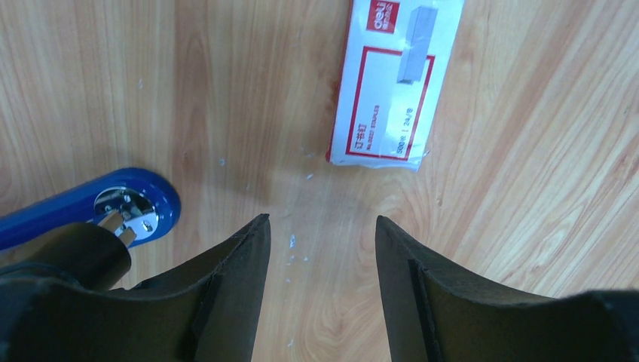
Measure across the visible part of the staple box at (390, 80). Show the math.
Physical span: about 3.8 cm
Endpoints: (342, 73), (441, 89)
Span in pixels = sqrt((441 - 342)^2 + (89 - 73)^2) = 100 px
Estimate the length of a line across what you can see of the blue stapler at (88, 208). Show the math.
Physical span: about 7.5 cm
Endpoints: (20, 210), (180, 206)
Span in pixels = sqrt((180 - 20)^2 + (210 - 206)^2) = 160 px
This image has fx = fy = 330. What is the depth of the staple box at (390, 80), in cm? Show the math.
Distance from the camera = focal length * physical span / span in pixels = 330 * 3.8 / 100 = 12.5 cm
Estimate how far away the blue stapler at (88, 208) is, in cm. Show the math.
Distance from the camera = focal length * physical span / span in pixels = 330 * 7.5 / 160 = 15.5 cm
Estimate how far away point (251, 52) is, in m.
0.13
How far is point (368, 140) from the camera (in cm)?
13.3
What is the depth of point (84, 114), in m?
0.14
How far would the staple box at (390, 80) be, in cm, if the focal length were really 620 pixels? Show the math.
Distance from the camera = focal length * physical span / span in pixels = 620 * 3.8 / 100 = 23.6 cm
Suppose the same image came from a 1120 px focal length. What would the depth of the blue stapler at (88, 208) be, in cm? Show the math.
Distance from the camera = focal length * physical span / span in pixels = 1120 * 7.5 / 160 = 52.5 cm
